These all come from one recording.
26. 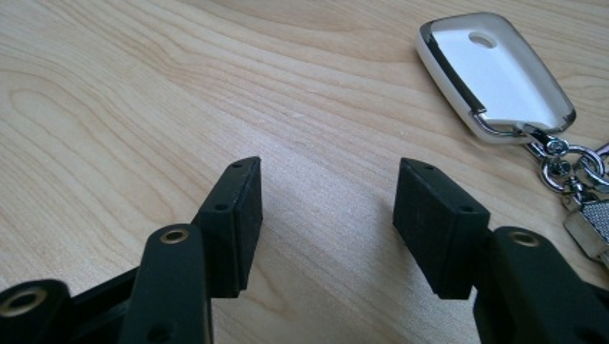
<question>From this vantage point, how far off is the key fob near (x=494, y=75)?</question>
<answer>12.8 cm</answer>
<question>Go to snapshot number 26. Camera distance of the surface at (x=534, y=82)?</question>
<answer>12.4 cm</answer>
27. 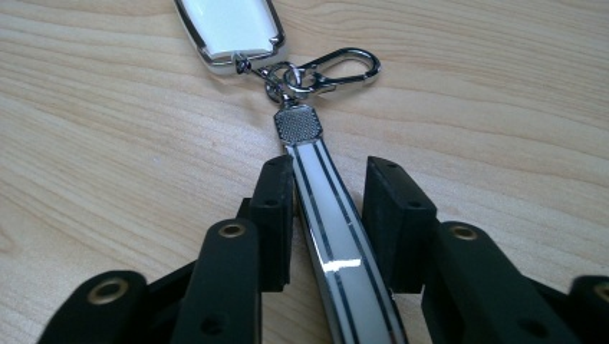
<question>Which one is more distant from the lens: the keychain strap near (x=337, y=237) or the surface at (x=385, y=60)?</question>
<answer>The surface at (x=385, y=60)</answer>
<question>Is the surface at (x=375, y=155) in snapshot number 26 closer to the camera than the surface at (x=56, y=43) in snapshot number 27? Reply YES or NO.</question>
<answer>YES</answer>
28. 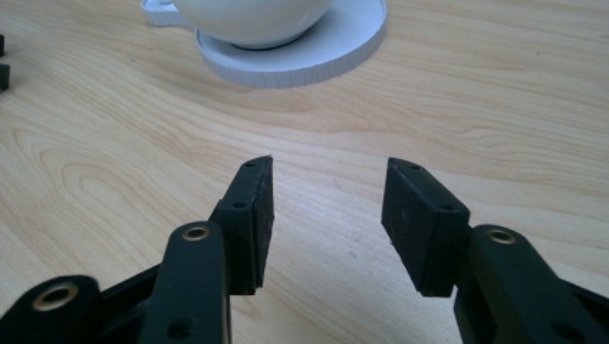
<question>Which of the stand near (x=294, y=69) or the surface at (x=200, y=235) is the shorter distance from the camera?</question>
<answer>The surface at (x=200, y=235)</answer>
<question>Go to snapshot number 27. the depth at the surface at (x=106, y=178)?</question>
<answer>11.7 cm</answer>
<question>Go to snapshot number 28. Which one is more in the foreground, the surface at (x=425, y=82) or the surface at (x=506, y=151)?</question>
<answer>The surface at (x=506, y=151)</answer>
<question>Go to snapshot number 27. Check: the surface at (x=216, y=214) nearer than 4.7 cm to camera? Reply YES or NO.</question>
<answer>NO</answer>
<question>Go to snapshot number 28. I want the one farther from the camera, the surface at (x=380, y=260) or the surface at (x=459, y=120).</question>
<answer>The surface at (x=459, y=120)</answer>
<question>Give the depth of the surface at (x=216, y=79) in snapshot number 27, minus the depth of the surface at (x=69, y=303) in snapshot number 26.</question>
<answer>8.3 cm</answer>
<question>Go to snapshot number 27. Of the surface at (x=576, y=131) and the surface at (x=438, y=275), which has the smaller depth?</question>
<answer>The surface at (x=438, y=275)</answer>
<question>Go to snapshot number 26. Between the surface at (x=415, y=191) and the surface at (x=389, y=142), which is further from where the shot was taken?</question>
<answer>The surface at (x=389, y=142)</answer>
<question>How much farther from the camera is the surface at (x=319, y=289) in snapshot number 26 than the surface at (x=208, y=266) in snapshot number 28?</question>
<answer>3.7 cm</answer>
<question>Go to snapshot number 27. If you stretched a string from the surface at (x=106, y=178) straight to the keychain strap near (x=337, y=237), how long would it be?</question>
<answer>9.0 cm</answer>
